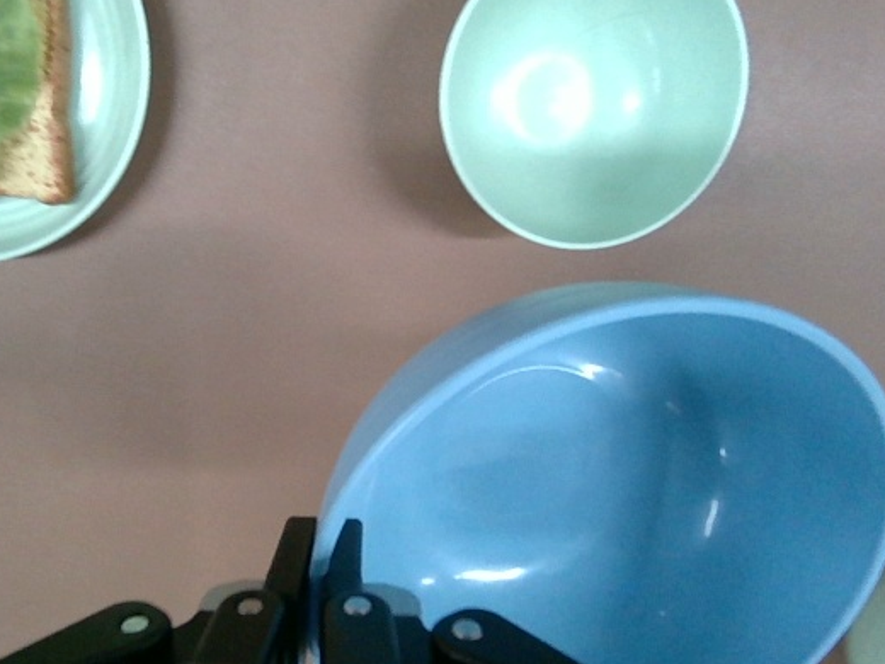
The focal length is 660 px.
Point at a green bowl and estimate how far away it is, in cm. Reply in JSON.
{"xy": [593, 75], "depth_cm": 32.3}
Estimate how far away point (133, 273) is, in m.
0.352
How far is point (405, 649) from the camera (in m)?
0.112
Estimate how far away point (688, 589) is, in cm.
17.7
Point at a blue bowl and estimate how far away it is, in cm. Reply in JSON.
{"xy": [647, 472], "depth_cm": 18.3}
